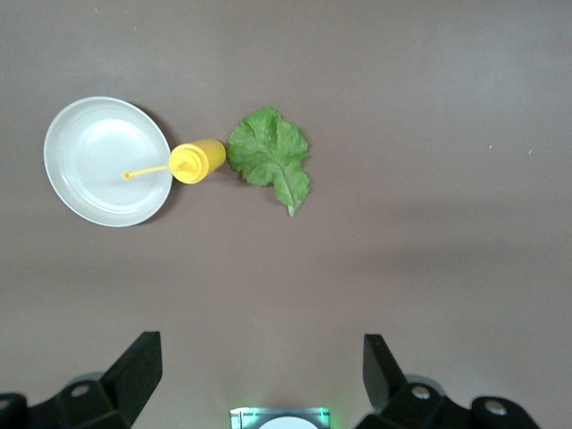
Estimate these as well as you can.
camera depth of the lettuce leaf at (270, 155) - 53.6 cm
the spot at pixel (377, 123) depth estimate - 53.4 cm
camera depth of the spot at pixel (501, 53) - 50.8 cm
which nearer the spot at pixel (210, 243) vs the spot at pixel (390, 415) - the spot at pixel (390, 415)
viewer distance to the spot at pixel (484, 293) - 60.7 cm
